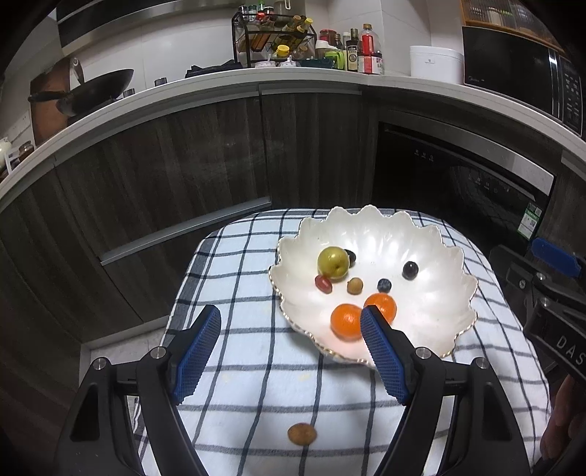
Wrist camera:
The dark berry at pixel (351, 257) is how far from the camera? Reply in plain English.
In camera coordinates, the dark berry at pixel (351, 257) has a depth of 34.8 centimeters.

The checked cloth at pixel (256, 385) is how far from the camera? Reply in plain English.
In camera coordinates, the checked cloth at pixel (256, 385) has a depth of 22.3 centimeters.

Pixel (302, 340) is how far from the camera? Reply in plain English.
In camera coordinates, pixel (302, 340) has a depth of 26.9 centimeters.

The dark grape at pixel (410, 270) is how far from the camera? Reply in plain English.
In camera coordinates, the dark grape at pixel (410, 270) has a depth of 31.7 centimeters.

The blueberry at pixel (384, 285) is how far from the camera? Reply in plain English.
In camera coordinates, the blueberry at pixel (384, 285) has a depth of 30.5 centimeters.

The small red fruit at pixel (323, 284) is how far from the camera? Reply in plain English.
In camera coordinates, the small red fruit at pixel (323, 284) has a depth of 31.7 centimeters.

